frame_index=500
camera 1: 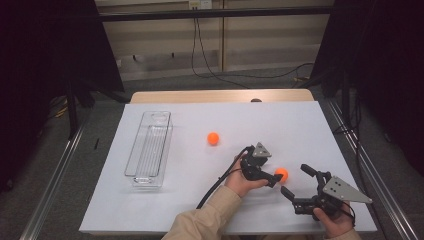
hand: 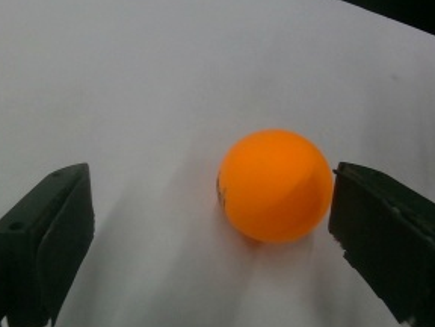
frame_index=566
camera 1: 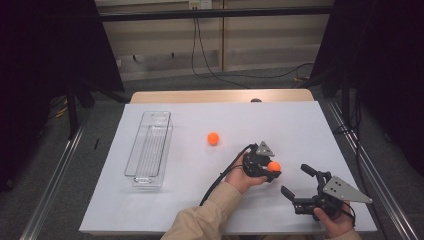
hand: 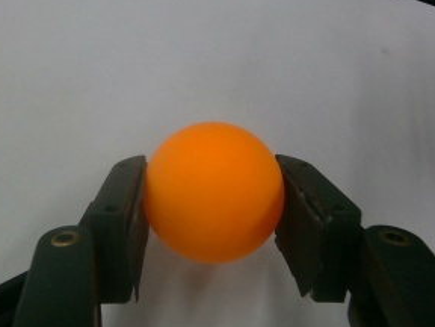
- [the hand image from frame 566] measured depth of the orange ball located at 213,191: 70 millimeters
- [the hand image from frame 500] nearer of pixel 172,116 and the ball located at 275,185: The ball located at 275,185
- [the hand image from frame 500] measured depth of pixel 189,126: 159 millimeters
